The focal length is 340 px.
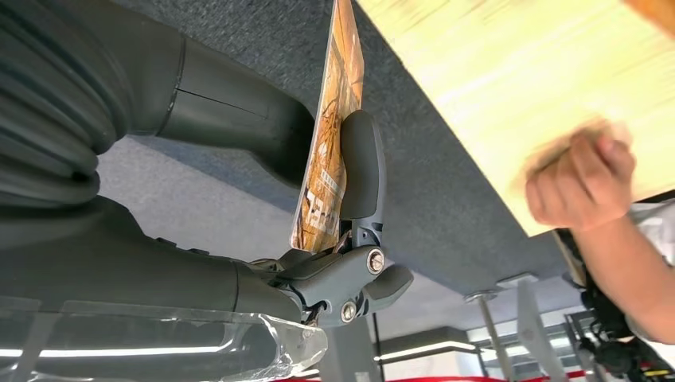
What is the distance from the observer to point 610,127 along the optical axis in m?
0.298

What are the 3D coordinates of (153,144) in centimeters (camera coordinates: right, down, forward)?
(-71.5, -20.0, 133.0)

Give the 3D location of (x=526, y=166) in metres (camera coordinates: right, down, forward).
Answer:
(0.192, -0.029, 0.343)

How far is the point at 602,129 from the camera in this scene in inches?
11.79

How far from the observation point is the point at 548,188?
33.2 cm

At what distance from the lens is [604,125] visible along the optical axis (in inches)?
11.64

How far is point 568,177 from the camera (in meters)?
0.313

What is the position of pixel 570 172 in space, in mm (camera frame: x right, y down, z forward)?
(216, -22, 314)

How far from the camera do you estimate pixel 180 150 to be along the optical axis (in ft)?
4.527

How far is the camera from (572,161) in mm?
313

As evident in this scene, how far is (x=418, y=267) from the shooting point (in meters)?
2.768

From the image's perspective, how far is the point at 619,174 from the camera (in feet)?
0.986
